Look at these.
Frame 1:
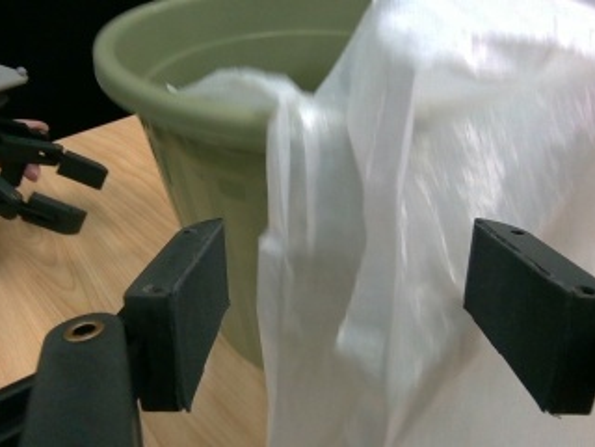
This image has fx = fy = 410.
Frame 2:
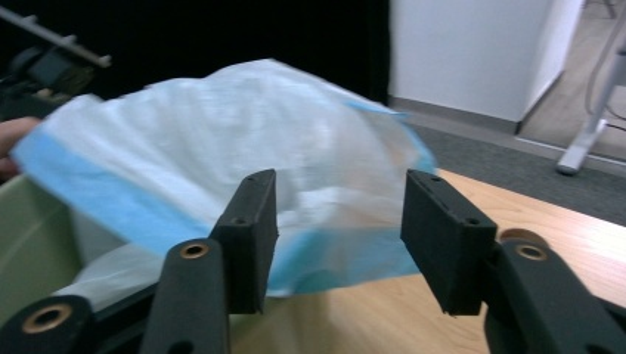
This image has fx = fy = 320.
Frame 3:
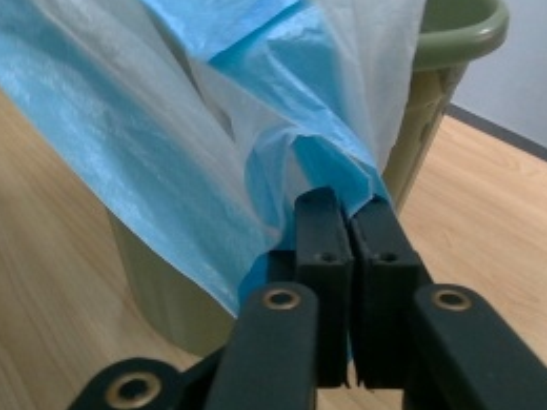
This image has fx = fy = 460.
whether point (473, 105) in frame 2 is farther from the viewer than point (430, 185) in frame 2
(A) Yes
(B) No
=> (A) Yes
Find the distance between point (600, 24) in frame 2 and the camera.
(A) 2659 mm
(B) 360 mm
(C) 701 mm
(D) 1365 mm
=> (A) 2659 mm
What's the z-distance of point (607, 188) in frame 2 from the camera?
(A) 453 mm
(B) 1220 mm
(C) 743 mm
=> (B) 1220 mm
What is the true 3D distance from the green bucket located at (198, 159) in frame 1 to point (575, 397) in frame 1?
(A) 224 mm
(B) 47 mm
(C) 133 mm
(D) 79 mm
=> (C) 133 mm
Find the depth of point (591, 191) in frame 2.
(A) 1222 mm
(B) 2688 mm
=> (A) 1222 mm
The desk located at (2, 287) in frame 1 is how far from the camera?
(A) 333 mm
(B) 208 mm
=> (A) 333 mm
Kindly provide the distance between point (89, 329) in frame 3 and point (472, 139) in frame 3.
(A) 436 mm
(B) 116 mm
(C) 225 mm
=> (A) 436 mm
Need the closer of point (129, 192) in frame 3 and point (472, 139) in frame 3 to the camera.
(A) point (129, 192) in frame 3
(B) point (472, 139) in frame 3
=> (A) point (129, 192) in frame 3
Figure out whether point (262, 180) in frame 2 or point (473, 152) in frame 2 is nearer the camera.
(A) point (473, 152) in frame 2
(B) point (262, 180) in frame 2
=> (B) point (262, 180) in frame 2
